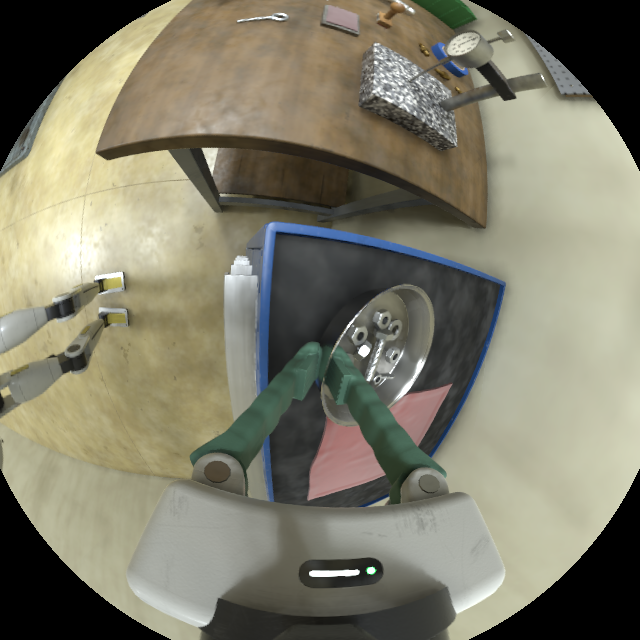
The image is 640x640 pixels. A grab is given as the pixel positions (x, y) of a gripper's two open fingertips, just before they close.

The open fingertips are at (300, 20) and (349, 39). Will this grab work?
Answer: No

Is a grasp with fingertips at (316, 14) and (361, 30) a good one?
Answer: Yes

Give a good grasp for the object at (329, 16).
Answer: [[316, 14], [362, 29]]

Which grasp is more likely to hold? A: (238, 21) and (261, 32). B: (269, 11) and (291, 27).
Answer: B

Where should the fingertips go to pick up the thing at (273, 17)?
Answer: [[266, 15], [288, 24]]

